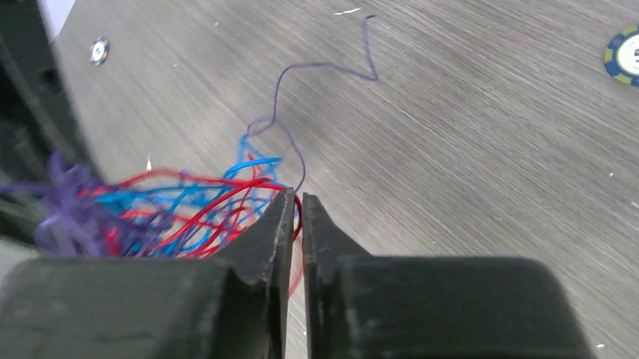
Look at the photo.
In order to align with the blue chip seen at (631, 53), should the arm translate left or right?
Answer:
right
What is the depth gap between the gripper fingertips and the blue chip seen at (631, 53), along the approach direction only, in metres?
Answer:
0.115
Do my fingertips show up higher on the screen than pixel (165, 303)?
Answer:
yes
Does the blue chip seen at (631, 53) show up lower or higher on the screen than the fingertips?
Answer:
higher
